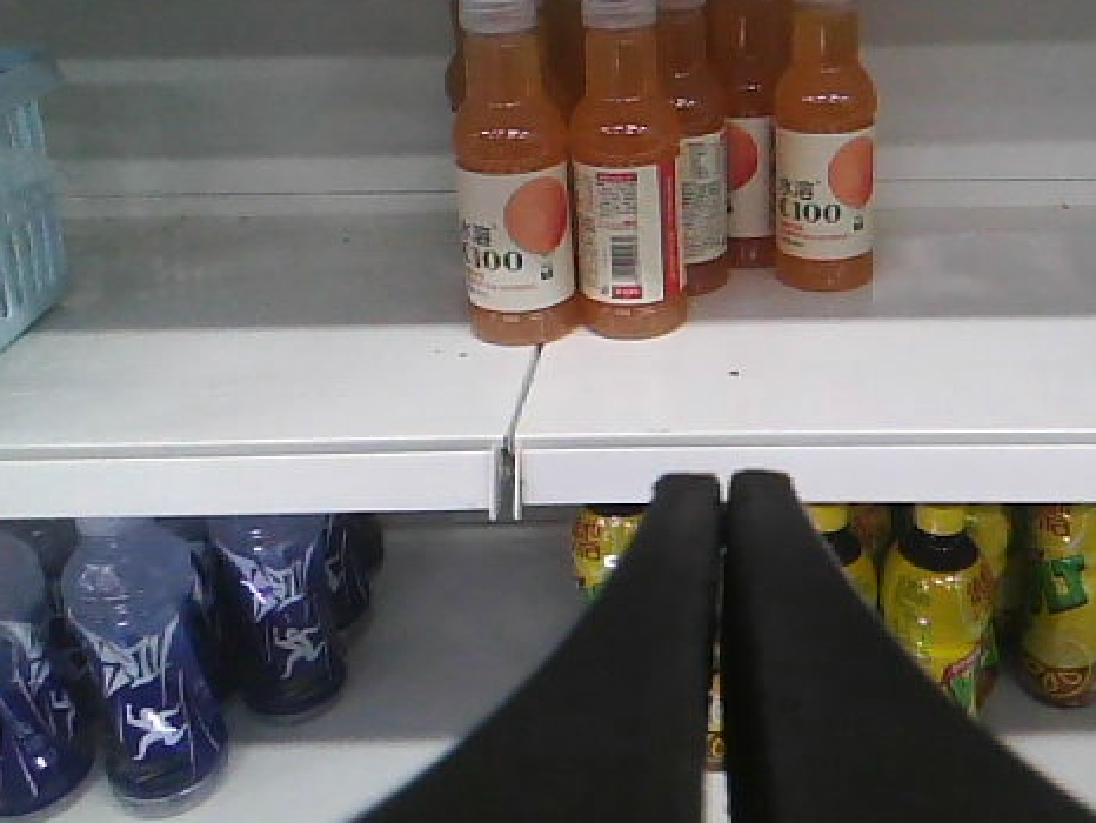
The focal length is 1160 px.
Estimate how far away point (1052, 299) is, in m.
0.723
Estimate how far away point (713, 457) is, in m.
0.574
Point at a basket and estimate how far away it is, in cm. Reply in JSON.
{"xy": [17, 233], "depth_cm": 67.0}
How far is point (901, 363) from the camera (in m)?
0.646
